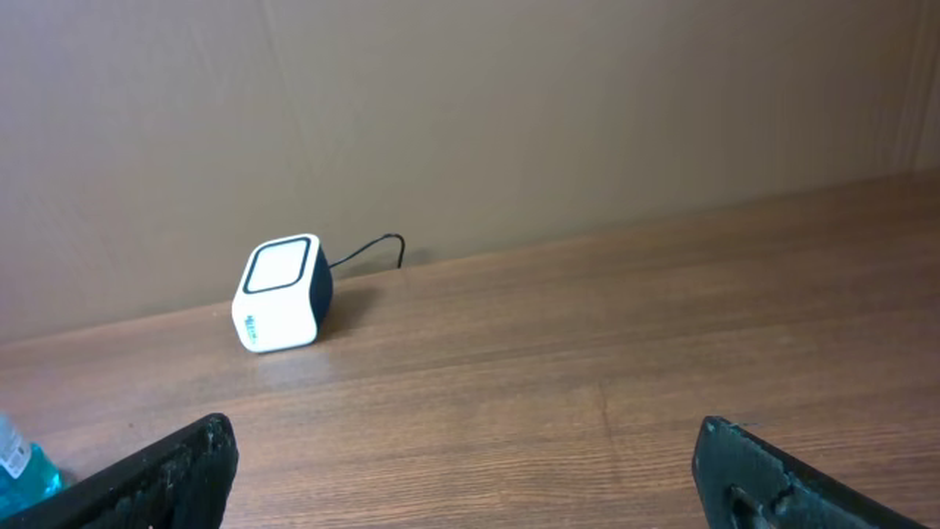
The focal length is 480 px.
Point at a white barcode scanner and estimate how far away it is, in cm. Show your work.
Location: (285, 288)
Endpoints: (234, 302), (332, 284)
Apparent span = sqrt((332 - 234)**2 + (302 - 284)**2) = 100 px
Physical span ~ 11.1 cm
Distance = focal length * physical span / apparent span = 480 * 11.1 / 100 = 53.3 cm
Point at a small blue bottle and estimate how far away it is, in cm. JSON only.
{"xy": [31, 478], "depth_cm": 37.0}
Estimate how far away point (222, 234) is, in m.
0.66
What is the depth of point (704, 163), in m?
0.59
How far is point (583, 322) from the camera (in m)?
0.45
